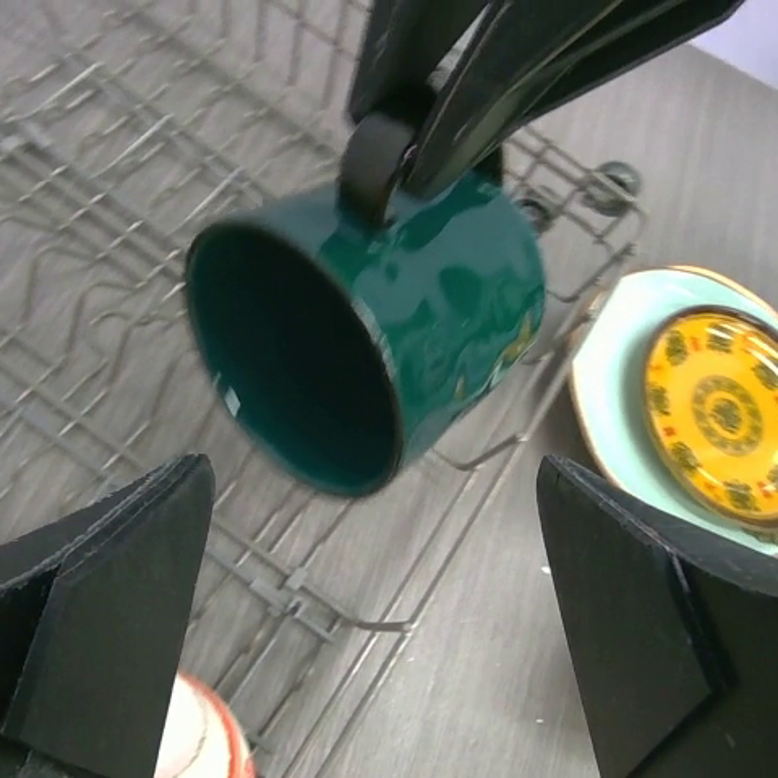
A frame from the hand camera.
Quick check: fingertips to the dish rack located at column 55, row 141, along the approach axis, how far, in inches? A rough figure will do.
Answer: Approximately 11 inches
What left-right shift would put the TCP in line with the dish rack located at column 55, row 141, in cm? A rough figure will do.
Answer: 20 centimetres left
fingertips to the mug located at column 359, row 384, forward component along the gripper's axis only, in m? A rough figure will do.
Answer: Approximately 0.06 metres
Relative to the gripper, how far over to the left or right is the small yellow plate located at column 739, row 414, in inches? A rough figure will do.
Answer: 9 inches right
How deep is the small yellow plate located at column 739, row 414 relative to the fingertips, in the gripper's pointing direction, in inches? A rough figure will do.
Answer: Approximately 7 inches
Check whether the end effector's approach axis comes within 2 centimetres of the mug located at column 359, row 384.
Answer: No
